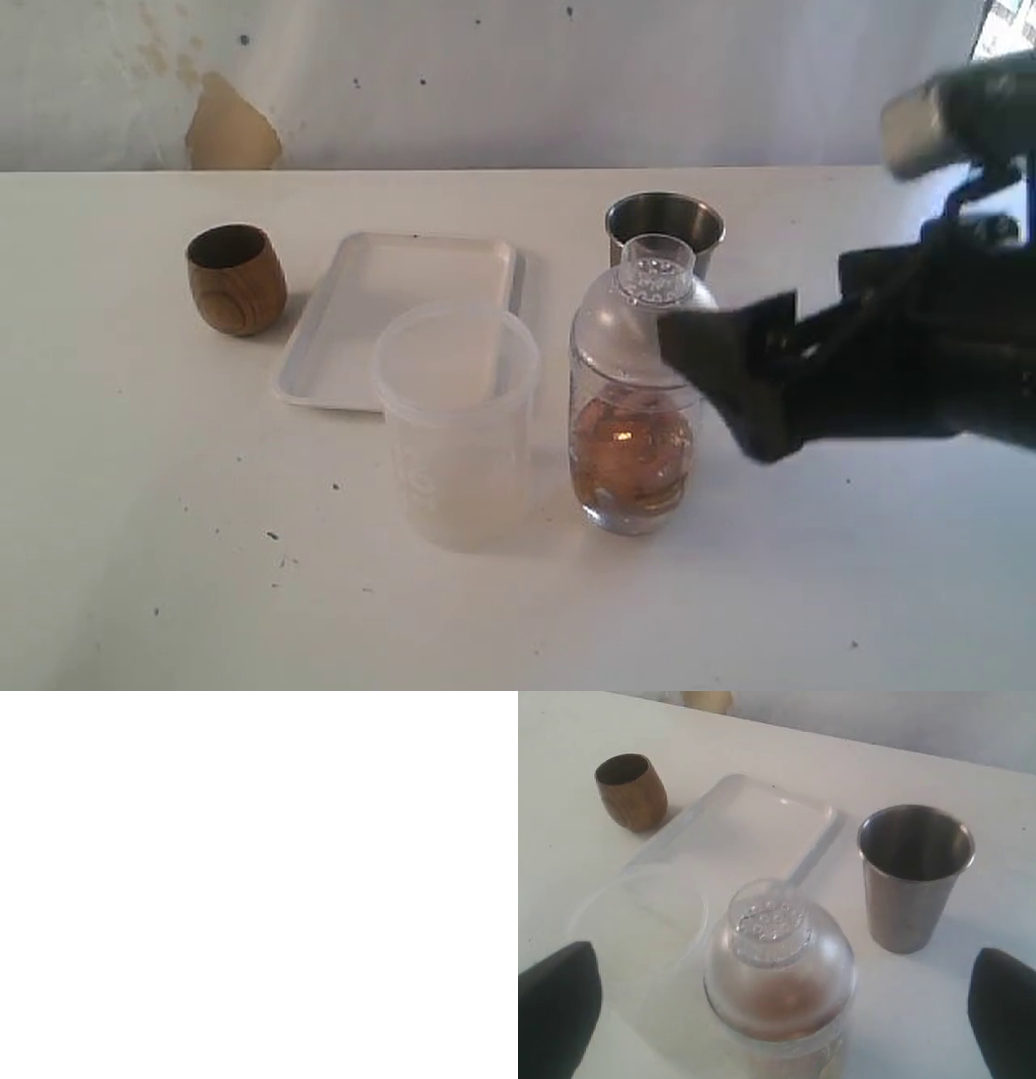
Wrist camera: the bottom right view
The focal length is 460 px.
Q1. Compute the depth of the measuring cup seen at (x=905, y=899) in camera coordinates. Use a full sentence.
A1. In camera coordinates, the measuring cup seen at (x=905, y=899) has a depth of 35.1 cm.

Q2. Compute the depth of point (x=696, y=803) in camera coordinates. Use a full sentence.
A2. In camera coordinates, point (x=696, y=803) has a depth of 61.5 cm.

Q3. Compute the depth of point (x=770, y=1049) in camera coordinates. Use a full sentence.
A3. In camera coordinates, point (x=770, y=1049) has a depth of 25.7 cm.

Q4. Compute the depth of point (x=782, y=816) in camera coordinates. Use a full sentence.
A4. In camera coordinates, point (x=782, y=816) has a depth of 58.5 cm.

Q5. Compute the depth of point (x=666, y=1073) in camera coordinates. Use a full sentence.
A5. In camera coordinates, point (x=666, y=1073) has a depth of 39.1 cm.

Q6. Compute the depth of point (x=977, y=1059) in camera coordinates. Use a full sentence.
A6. In camera coordinates, point (x=977, y=1059) has a depth of 36.8 cm.

